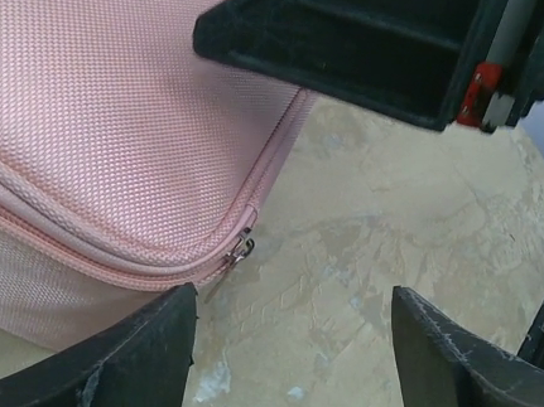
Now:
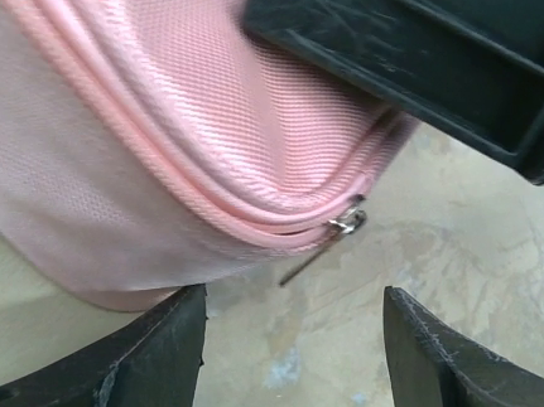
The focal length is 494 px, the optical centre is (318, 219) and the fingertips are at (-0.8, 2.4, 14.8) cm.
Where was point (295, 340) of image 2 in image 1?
[222, 354]
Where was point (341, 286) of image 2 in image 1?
[263, 296]
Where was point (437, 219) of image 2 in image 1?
[360, 210]
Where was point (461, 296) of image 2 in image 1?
[398, 274]
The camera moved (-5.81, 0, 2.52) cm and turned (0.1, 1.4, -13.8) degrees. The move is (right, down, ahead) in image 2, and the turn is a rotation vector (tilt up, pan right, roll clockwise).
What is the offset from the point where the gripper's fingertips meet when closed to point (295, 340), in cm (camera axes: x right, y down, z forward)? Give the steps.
In image 1: (222, 354)
Lens distortion: small
With the camera's turn undone = (222, 354) rotated by (-0.1, -1.4, 13.8) degrees = (180, 327)
Disparity in x = 180 - 295 = -115 px
Pixels from centre = 180 - 318 = -138 px
Depth = (focal length * move right - pixels from centre * move ahead) / disparity = (494 * (-5.81) - (-138) * 2.52) / (-115) = (-2870.14 - (-347.76)) / (-115) = -2522.38 / (-115) = 21.9 cm
Right of the camera = (x - centre x) * depth / focal length = (295 - 318) * 21.9 / 494 = -1.0 cm
Down from the camera = (y - centre y) * depth / focal length = (340 - 219) * 21.9 / 494 = 5.4 cm
Offset = (right, down, depth) - fingertips = (-1.0, 5.4, 21.9) - (-0.8, 2.4, 14.8) = (-0.2, 3.0, 7.1) cm
Between the fingers? no
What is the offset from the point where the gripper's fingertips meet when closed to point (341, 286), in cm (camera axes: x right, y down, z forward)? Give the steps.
In image 1: (263, 296)
Lens distortion: small
With the camera's turn undone = (263, 296) rotated by (-0.1, -1.4, 13.8) degrees = (234, 280)
Disparity in x = 234 - 341 = -107 px
Pixels from centre = 234 - 318 = -84 px
Depth = (focal length * move right - pixels from centre * move ahead) / disparity = (494 * (-5.81) - (-84) * 2.52) / (-107) = (-2870.14 - (-211.68)) / (-107) = -2658.46 / (-107) = 24.8 cm
Right of the camera = (x - centre x) * depth / focal length = (341 - 318) * 24.8 / 494 = 1.2 cm
Down from the camera = (y - centre y) * depth / focal length = (286 - 219) * 24.8 / 494 = 3.4 cm
Offset = (right, down, depth) - fingertips = (1.2, 3.4, 24.8) - (-0.8, 2.4, 14.8) = (2.0, 1.0, 10.0) cm
Between the fingers? no
